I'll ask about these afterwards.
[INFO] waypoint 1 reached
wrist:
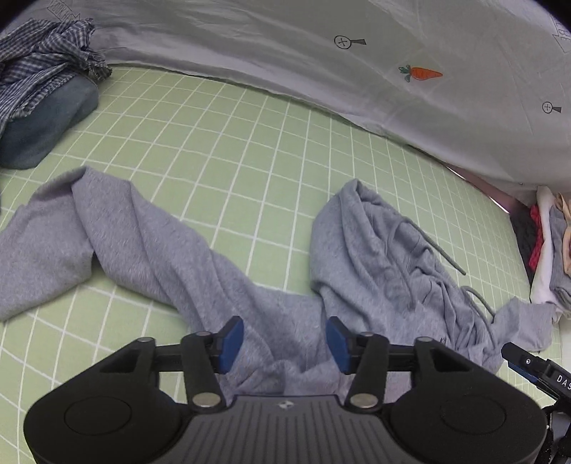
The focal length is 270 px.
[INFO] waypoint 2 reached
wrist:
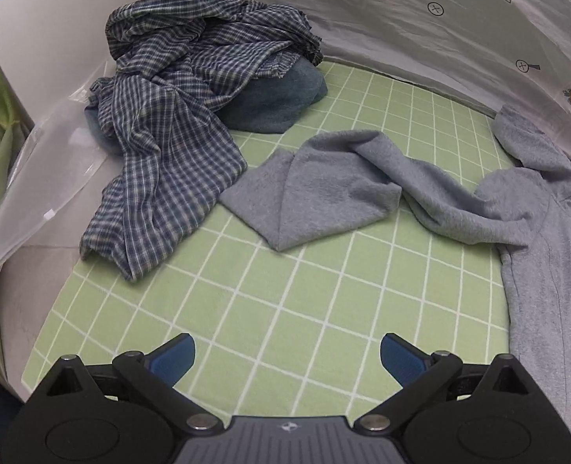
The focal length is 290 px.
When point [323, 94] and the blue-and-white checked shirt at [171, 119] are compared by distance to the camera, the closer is the blue-and-white checked shirt at [171, 119].
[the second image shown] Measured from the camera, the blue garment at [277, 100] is 0.344 metres away.
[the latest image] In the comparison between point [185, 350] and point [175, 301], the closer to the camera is point [185, 350].
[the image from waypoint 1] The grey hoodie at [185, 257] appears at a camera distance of 0.194 metres.
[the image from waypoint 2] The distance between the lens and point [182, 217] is 0.260 metres.
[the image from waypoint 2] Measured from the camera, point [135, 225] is 0.239 metres away.
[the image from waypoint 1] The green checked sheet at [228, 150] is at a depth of 0.304 metres.
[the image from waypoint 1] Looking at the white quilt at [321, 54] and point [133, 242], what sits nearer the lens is point [133, 242].
